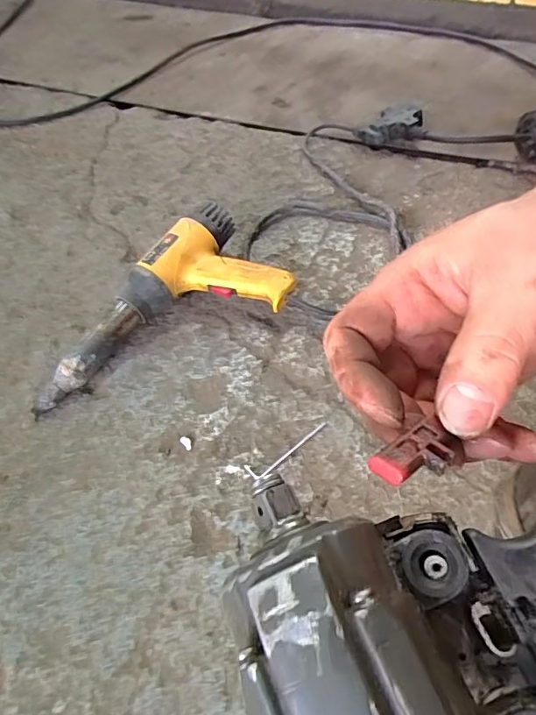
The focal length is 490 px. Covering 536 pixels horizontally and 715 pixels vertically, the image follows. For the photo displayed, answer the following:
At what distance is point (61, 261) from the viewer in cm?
63.9

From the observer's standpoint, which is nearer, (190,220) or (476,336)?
(476,336)

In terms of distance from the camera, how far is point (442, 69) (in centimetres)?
86.5

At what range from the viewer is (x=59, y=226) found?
2.241ft

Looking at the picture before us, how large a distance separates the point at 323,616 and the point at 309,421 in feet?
1.148

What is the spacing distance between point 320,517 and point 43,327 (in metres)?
0.378

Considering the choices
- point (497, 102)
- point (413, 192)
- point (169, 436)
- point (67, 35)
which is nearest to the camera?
point (169, 436)

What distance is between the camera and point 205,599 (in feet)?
1.259

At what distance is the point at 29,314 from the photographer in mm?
581

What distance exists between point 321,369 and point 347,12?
2.933 feet

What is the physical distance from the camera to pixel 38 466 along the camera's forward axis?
1.505ft

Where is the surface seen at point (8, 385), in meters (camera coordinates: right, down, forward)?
(-0.275, 0.029, 0.520)

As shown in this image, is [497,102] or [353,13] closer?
[497,102]

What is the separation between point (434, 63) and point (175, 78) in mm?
481

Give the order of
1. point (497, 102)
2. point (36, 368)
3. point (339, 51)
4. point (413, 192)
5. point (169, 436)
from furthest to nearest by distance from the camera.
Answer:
1. point (339, 51)
2. point (497, 102)
3. point (413, 192)
4. point (36, 368)
5. point (169, 436)

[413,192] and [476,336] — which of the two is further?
[413,192]

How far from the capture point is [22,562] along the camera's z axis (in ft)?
1.333

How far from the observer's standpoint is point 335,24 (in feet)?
3.313

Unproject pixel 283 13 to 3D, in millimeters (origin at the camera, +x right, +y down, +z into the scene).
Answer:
(33, -734, 1052)

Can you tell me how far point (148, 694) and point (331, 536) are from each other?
0.295 metres

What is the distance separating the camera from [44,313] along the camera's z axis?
22.90 inches

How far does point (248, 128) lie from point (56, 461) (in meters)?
0.629

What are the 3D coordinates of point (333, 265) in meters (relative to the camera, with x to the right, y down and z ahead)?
(0.080, -0.112, 0.602)
